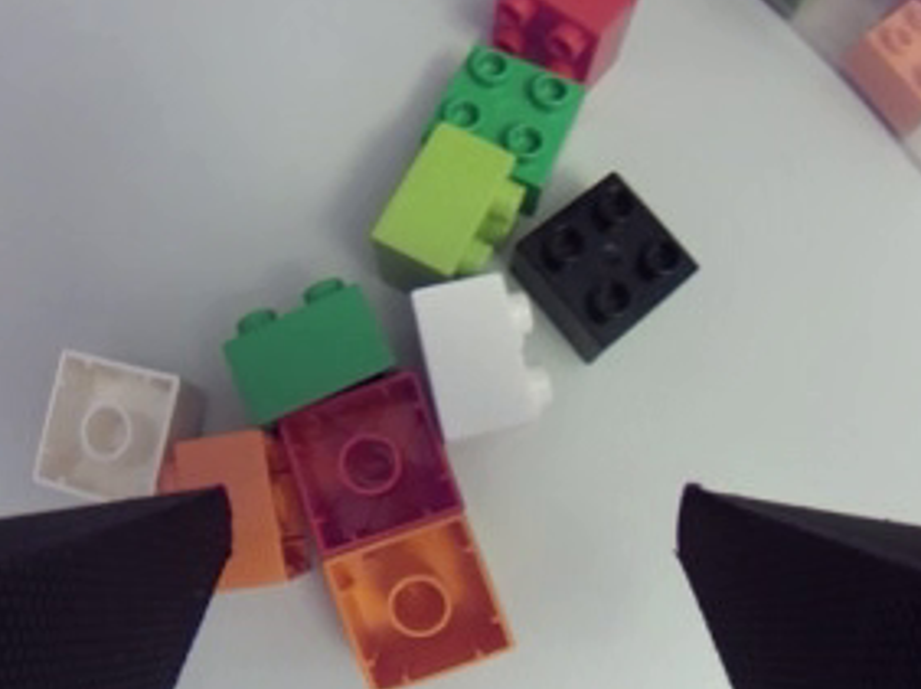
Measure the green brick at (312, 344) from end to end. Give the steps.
Physical size ~ 3.2 cm
Opposite edges: (233, 380), (373, 317)
Apparent size = sqrt((373 - 233)**2 + (380 - 317)**2) = 154 px
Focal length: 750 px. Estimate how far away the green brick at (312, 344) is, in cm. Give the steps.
Depth = focal length * physical size / apparent size = 750 * 3.2 / 154 = 15.6 cm
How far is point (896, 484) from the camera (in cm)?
17.5
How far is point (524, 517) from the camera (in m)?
0.171
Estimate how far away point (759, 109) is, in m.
0.202
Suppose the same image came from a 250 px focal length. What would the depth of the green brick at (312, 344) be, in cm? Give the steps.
Depth = focal length * physical size / apparent size = 250 * 3.2 / 154 = 5.2 cm
